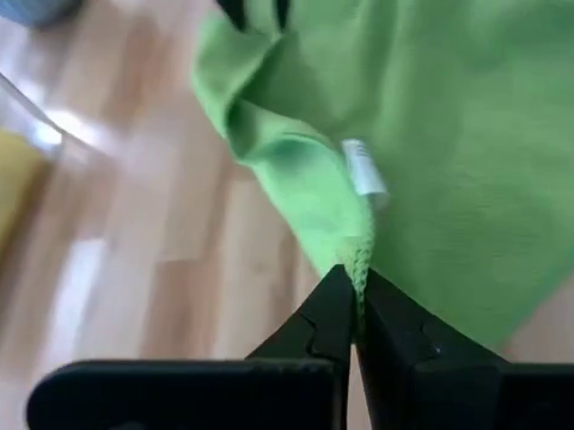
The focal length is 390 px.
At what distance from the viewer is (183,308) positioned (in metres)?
0.223

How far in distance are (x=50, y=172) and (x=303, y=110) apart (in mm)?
204

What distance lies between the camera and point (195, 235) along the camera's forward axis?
242mm

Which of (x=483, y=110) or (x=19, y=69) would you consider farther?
(x=19, y=69)

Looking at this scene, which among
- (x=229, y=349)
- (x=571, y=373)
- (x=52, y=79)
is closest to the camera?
(x=571, y=373)

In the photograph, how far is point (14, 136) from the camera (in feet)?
1.006

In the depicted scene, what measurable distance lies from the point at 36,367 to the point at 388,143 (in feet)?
0.798

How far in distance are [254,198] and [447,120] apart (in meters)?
0.123

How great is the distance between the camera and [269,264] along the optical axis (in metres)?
0.217

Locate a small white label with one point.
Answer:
(362, 170)

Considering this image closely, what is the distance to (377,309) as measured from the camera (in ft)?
0.254

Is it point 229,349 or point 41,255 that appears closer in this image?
point 229,349

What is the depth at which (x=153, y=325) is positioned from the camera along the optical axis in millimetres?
225

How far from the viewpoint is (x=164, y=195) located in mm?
264

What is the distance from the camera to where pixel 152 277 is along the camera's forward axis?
9.41 inches

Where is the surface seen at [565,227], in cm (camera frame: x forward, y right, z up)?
(17.3, 13.3, -0.6)

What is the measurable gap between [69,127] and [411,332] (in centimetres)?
34.1

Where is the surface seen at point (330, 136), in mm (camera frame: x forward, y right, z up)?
(232, 27, 47)
